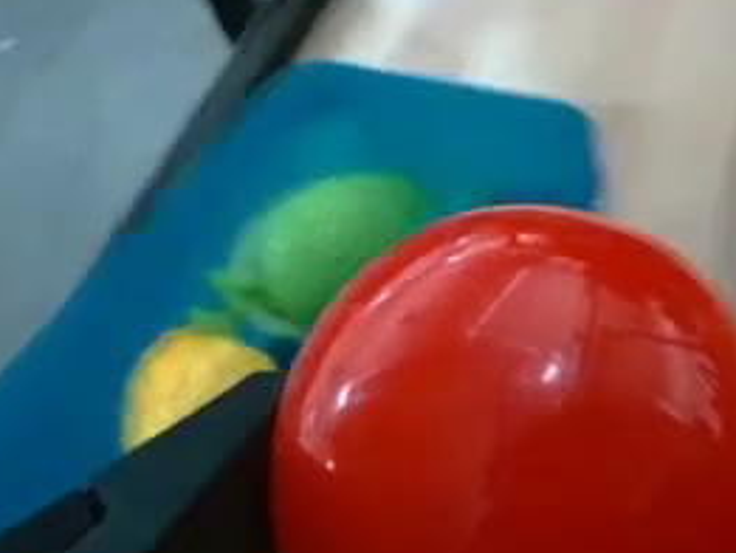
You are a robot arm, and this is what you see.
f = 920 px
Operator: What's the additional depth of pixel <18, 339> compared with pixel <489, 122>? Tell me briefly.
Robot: Along the optical axis, pixel <18, 339> is offset behind pixel <489, 122> by 153.3 centimetres.
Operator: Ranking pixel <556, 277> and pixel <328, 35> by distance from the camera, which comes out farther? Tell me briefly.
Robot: Given pixel <556, 277> and pixel <328, 35>, the farther one from the lens is pixel <328, 35>.
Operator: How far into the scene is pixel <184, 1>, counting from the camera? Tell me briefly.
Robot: The distance from the camera to pixel <184, 1> is 248.8 centimetres.
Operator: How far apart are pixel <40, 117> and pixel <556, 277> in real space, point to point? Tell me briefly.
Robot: The actual distance between pixel <40, 117> and pixel <556, 277> is close to 246.1 centimetres.
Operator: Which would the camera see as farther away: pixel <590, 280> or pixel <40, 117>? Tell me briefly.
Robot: For pixel <590, 280> versus pixel <40, 117>, the deeper object is pixel <40, 117>.
